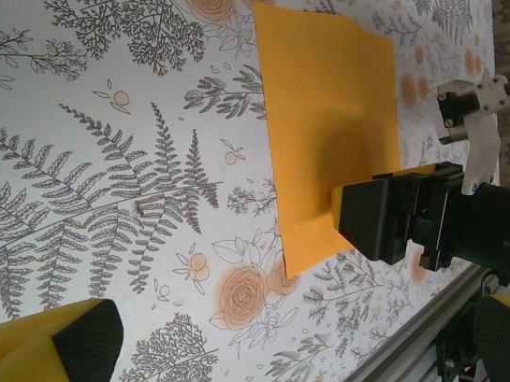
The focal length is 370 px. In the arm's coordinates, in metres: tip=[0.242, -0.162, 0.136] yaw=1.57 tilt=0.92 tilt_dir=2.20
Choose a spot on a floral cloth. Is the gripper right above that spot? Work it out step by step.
Floral cloth: at (131, 191)
Where the gripper would land: (113, 259)
Error right in the picture ≈ 0.009 m
Error up in the picture ≈ 0.033 m
Picture right, in the arm's axes = (cos(yaw), sin(yaw)) = (cos(1.57), sin(1.57)) = (0.001, 1.000)
Picture up, in the arm's axes = (-sin(yaw), cos(yaw)) = (-1.000, 0.001)
Move = error right · picture right + error up · picture up = 0.009 · (0.001, 1.000) + 0.033 · (-1.000, 0.001) = (-0.033, 0.009) m
Goal = tip + move = (0.242, -0.162) + (-0.033, 0.009) = (0.209, -0.153) m
Length of the move = √((-0.033)² + 0.009²) = 0.034 m
Lined up (within 0.02 m)? 0.034 ≥ 0.02, so no
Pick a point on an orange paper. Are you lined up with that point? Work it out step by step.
Orange paper: at (327, 68)
Where the gripper would land: (113, 259)
Error right in the picture ≈ 0.168 m
Error up in the picture ≈ 0.135 m
Picture right, in the arm's axes = (cos(yaw), sin(yaw)) = (cos(1.57), sin(1.57)) = (0.001, 1.000)
Picture up, in the arm's axes = (-sin(yaw), cos(yaw)) = (-1.000, 0.001)
Move = error right · picture right + error up · picture up = 0.168 · (0.001, 1.000) + 0.135 · (-1.000, 0.001) = (-0.135, 0.168) m
Goal = tip + move = (0.242, -0.162) + (-0.135, 0.168) = (0.107, 0.006) m
Length of the move = √((-0.135)² + 0.168²) = 0.216 m
Lined up (within 0.02 m)? 0.216 ≥ 0.02, so no
